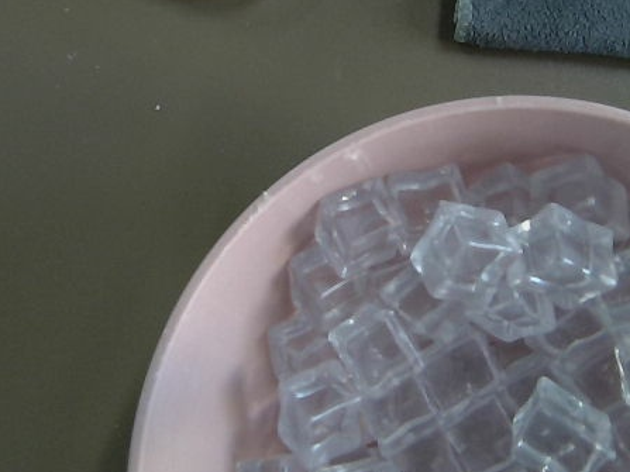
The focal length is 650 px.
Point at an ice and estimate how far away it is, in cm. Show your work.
Pixel: (560, 434)
Edges: (540, 471), (586, 404)
Span in the image = √((586 - 540)² + (471 - 404)²) = 81 px
True span ≈ 2.5 cm
Distance = focal length × true span / span in the image = 650 × 2.5 / 81 = 20.1 cm
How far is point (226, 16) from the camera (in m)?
0.288
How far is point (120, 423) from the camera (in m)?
0.264
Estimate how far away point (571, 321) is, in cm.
19.8
